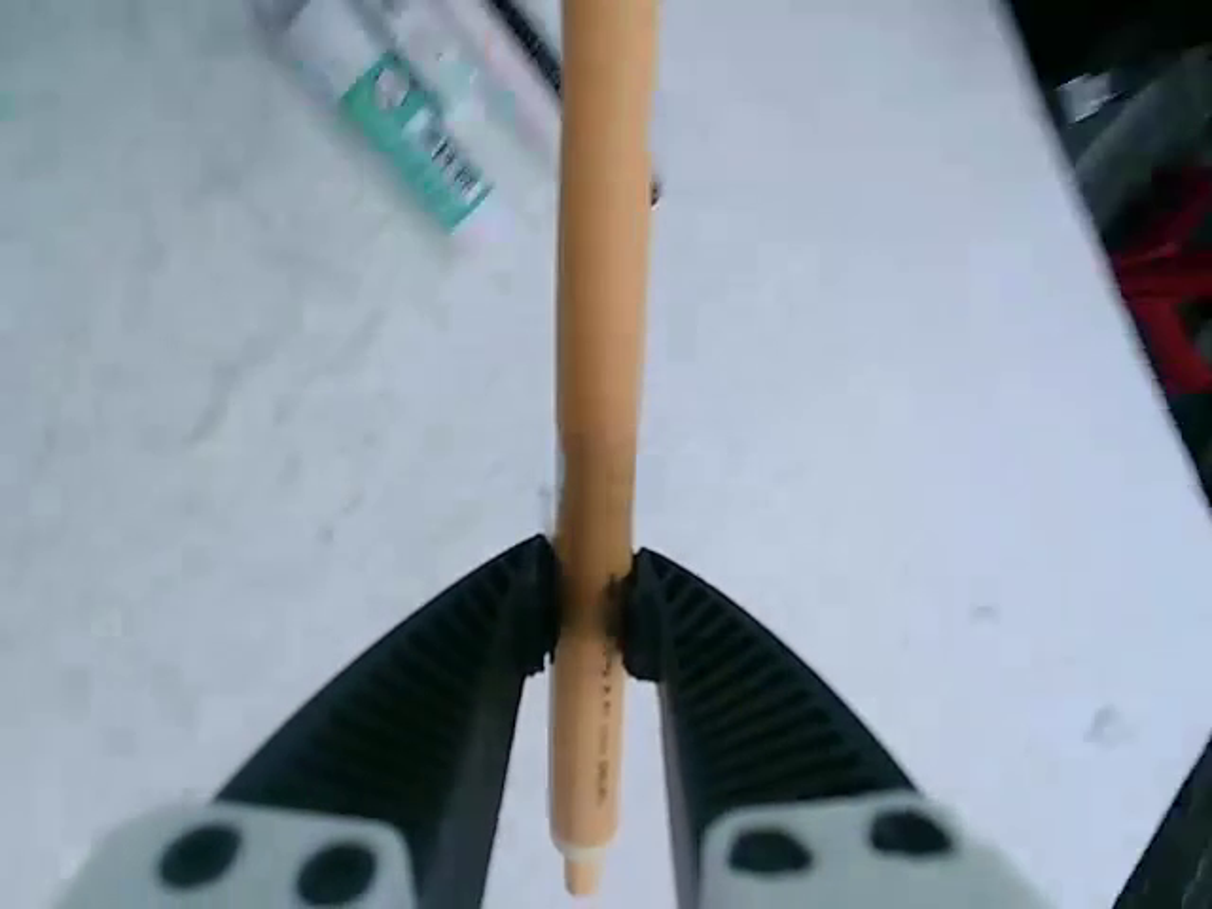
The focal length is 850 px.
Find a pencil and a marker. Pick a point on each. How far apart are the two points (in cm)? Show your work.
Pencil: at (603, 285), depth ≈ 11.4 cm
Marker: at (408, 116), depth ≈ 27.7 cm
Offset in the image plane ≈ 11.0 cm
Depth offset = 27.7 - 11.4 = 16.3 cm
Total distance = sqrt(offset in the image plane^2 + depth offset^2) = sqrt(11.0^2 + 16.3^2) = 19.7 cm
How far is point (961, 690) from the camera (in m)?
0.45
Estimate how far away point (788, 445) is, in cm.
37.5
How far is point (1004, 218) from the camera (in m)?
0.43
